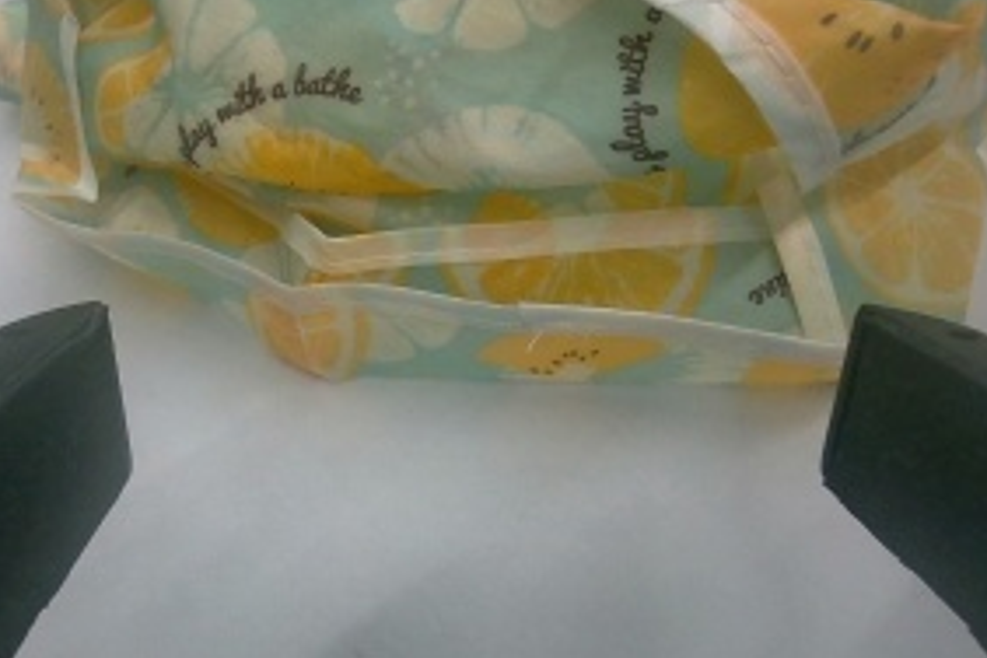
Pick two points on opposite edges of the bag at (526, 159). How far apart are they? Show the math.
Actual size ~ 21.1 cm
Edges: (22, 159), (981, 159)
Apparent size = 981 - 22 = 959 px
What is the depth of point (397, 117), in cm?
12.7
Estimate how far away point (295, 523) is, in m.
0.132
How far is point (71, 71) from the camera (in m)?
0.165
